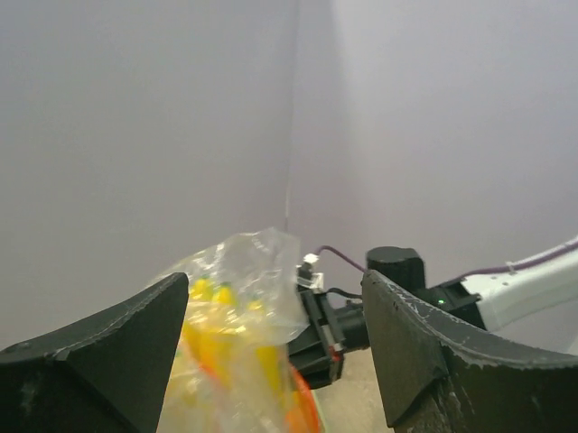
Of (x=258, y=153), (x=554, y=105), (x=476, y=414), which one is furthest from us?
(x=258, y=153)

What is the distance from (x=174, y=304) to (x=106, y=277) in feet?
2.398

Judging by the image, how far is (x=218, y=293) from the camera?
11.37 inches

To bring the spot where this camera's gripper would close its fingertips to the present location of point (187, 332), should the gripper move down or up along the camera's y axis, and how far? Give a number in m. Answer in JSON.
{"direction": "down", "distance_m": 0.062}

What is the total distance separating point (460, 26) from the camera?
72.0 centimetres

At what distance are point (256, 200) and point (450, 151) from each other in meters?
0.544

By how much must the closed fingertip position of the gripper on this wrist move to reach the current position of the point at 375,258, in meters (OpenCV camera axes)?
(0.109, 0.023, 0.284)

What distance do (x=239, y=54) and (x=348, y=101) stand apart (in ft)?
1.002

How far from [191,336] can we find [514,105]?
0.733 meters

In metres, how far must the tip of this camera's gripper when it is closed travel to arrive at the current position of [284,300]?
0.144

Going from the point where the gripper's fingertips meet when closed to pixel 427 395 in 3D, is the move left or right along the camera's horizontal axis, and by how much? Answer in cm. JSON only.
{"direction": "right", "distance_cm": 3.9}

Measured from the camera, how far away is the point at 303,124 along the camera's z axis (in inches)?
41.82

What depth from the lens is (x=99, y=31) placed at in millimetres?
630

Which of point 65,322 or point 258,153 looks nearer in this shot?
point 65,322

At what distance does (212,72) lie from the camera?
32.79 inches

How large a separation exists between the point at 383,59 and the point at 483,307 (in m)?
0.656

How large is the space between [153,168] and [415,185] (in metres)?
0.620

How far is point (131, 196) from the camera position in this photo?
2.498 feet

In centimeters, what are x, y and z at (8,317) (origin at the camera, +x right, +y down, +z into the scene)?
(-52.1, 18.0, 63.5)

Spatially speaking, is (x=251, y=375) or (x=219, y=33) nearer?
(x=251, y=375)

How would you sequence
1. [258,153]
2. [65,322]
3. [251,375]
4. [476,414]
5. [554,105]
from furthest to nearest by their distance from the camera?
[258,153]
[65,322]
[554,105]
[251,375]
[476,414]

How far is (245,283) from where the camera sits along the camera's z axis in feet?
0.974

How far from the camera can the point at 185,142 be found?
82.8 centimetres

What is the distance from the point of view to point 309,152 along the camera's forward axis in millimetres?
1070

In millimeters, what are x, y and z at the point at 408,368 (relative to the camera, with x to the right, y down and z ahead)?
(31, 40, 93)

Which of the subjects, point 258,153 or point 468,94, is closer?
point 468,94

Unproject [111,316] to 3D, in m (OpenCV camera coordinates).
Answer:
(-0.049, 0.026, 0.095)
